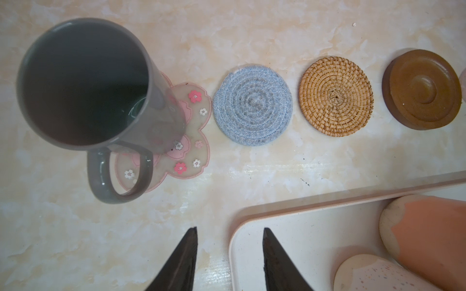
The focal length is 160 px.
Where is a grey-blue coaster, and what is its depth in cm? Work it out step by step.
Position in the image: (253, 102)
Endpoints: (216, 122), (288, 89)
Size in pixels = sqrt((288 - 216)^2 + (122 - 89)^2) = 79 px
True size: about 10.8 cm
Depth = focal length * true size / size in pixels = 160 * 10.8 / 79 = 21.9 cm
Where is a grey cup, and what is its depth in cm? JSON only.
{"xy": [97, 101], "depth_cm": 15.6}
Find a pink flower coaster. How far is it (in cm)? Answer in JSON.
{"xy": [183, 163], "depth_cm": 21.1}
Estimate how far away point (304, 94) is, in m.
0.22
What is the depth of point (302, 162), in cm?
22.0
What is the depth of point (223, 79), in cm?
22.8
